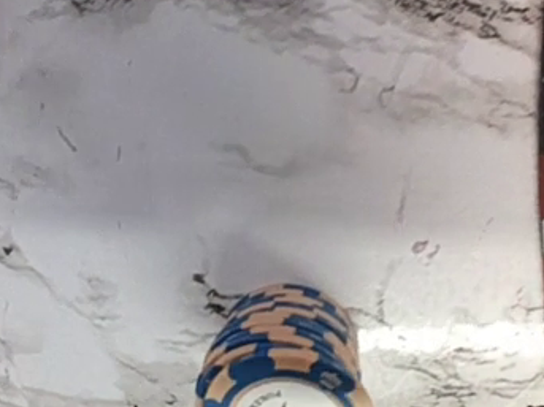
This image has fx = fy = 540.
Operator: What's the range from the camera to the spot at (476, 241)? Reply in plain English.
Robot: The depth of the spot at (476, 241) is 14.1 centimetres.
Operator: From the camera's point of view, is the spot at (284, 95) more than 6 centimetres away?
Robot: yes
Operator: If I drew a straight line from the spot at (460, 121) to the spot at (113, 197), how long would it be? Reply in plain English.
Robot: The vector from the spot at (460, 121) to the spot at (113, 197) has a length of 9.9 centimetres.
Operator: From where this photo was taken, how far away is the spot at (319, 315)? Reply in plain English.
Robot: The depth at the spot at (319, 315) is 13.3 centimetres.
Operator: Distance of the spot at (281, 295) from the lens? Reply in plain English.
Robot: The camera sees the spot at (281, 295) at a depth of 14.3 centimetres.
Operator: Looking at this photo, what's the depth of the spot at (113, 197)? Reply in plain English.
Robot: The spot at (113, 197) has a depth from the camera of 15.1 centimetres.
Operator: I want to know how far the spot at (460, 121) is from the camera. Reply in plain English.
Robot: The estimated depth of the spot at (460, 121) from the camera is 13.3 centimetres.
